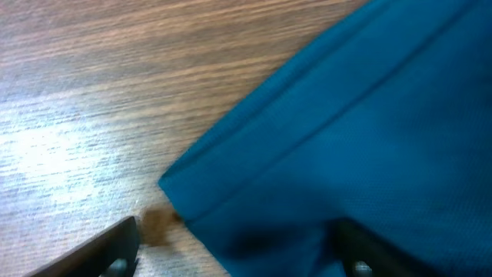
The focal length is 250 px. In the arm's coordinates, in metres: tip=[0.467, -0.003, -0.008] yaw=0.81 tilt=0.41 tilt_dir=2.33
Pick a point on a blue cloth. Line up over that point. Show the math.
Blue cloth: at (354, 141)
Going straight down, the gripper lands at: (242, 229)
Error right in the picture: about 0.041 m
Error up in the picture: about 0.035 m
Picture right, in the arm's axes = (cos(yaw), sin(yaw)) = (cos(0.81), sin(0.81)) = (0.689, 0.724)
Picture up, in the arm's axes = (-sin(yaw), cos(yaw)) = (-0.724, 0.689)
Move = error right * picture right + error up * picture up = 0.041 * (0.689, 0.724) + 0.035 * (-0.724, 0.689) = (0.003, 0.054) m
Goal = tip + move = (0.467, -0.003) + (0.003, 0.054) = (0.470, 0.051) m
Distance to move = sqrt(0.003^2 + 0.054^2) = 0.054 m
Lined up to begin with (within 0.02 m)? 0.054 >= 0.02, so no
